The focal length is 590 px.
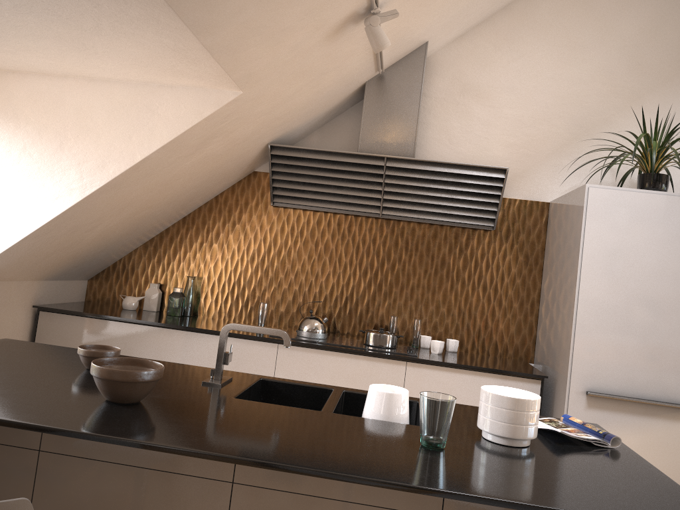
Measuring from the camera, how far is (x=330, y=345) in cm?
345

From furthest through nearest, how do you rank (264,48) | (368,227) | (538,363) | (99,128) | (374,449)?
1. (368,227)
2. (538,363)
3. (99,128)
4. (264,48)
5. (374,449)

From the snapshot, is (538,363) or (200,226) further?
(200,226)

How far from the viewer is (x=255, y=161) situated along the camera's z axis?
4.02m

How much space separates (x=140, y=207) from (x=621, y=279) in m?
2.76

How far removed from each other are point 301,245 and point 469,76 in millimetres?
1652

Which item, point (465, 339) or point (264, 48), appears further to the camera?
point (465, 339)

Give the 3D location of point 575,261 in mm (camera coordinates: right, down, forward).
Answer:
(1289, 175, 3222)

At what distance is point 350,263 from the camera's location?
407 cm

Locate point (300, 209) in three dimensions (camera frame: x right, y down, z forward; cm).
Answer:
(-28, -14, 413)

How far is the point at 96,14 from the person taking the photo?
2.14 meters

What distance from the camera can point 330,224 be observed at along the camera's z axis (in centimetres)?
410

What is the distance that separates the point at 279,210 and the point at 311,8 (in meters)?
1.82

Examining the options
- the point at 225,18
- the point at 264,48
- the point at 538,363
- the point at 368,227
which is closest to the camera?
the point at 225,18

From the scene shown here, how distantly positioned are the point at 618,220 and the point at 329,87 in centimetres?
180

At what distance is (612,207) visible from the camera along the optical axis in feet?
10.4

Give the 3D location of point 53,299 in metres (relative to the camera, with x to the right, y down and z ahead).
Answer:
(-1.87, 0.45, 3.85)

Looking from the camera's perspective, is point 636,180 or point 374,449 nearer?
point 374,449

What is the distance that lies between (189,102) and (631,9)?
3066 millimetres

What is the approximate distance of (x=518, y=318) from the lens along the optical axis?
3.93 m

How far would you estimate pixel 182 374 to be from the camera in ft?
7.21

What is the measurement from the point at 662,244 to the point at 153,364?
265cm

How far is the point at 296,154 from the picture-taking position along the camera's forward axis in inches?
151
